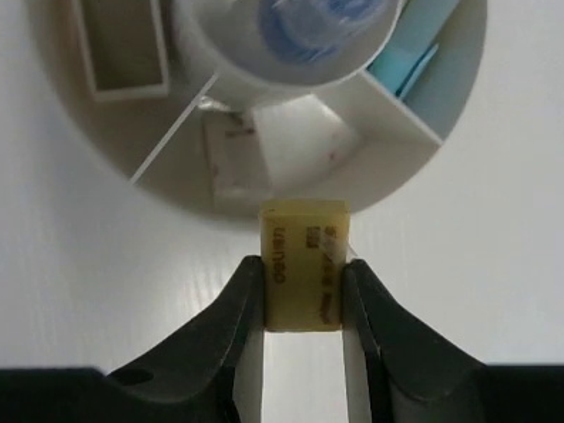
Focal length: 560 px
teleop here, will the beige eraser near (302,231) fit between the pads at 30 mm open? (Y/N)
Y.
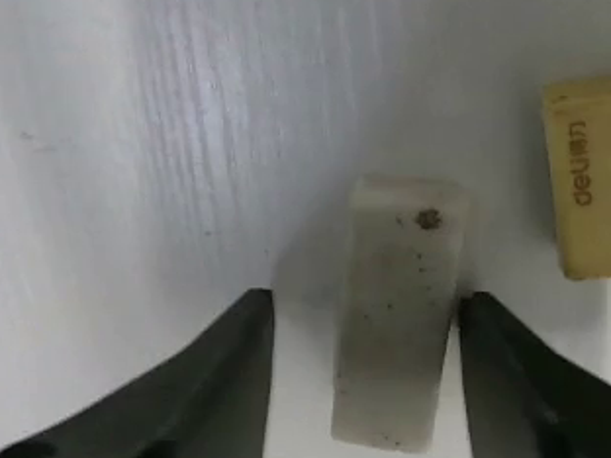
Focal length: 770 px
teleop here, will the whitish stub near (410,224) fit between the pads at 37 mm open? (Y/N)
Y.
